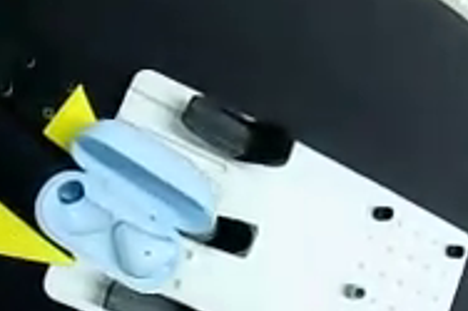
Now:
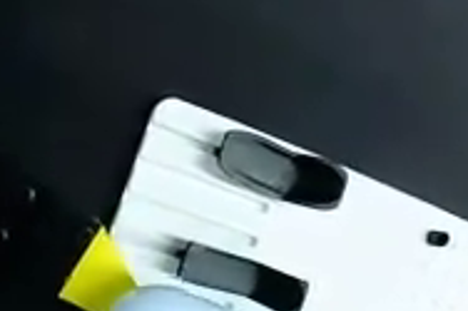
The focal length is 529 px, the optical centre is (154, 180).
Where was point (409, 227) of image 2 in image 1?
[355, 199]
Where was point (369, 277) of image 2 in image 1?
[317, 239]
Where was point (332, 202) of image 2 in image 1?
[280, 161]
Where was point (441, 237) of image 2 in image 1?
[387, 213]
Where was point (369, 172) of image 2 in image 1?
[319, 148]
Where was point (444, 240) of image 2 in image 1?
[389, 215]
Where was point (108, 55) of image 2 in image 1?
[98, 34]
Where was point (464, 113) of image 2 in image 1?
[410, 108]
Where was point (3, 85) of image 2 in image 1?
[9, 51]
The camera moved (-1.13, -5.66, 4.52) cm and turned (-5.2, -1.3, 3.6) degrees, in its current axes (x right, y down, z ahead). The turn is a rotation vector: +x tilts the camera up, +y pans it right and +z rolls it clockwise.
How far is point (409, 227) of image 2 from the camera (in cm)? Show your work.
In image 1: (355, 199)
Lens distortion: too large to triangulate
Estimated depth ~ 30.7 cm
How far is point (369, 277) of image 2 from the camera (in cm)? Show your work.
In image 1: (317, 239)
Lens distortion: too large to triangulate
Estimated depth ~ 30.3 cm
